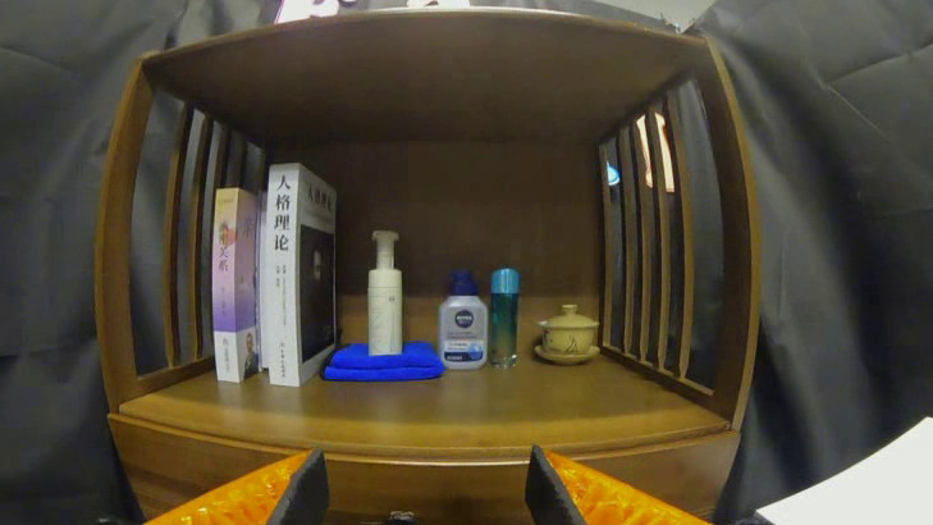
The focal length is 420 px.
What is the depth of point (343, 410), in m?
0.35
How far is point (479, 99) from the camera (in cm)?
45.0
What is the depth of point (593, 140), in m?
0.58
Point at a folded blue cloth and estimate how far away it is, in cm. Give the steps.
Location: (383, 366)
Opposite edges: (327, 364), (440, 359)
Apparent size = √((440 − 327)² + (364 − 359)²) = 113 px
Real size ≈ 12.6 cm
Distance from the camera = focal length × real size / apparent size = 420 × 12.6 / 113 = 46.8 cm
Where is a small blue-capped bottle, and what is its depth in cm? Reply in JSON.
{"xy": [461, 324], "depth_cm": 50.3}
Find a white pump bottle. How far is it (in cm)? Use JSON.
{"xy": [385, 297], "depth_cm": 51.1}
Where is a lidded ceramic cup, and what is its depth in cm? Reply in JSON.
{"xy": [568, 334], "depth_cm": 51.3}
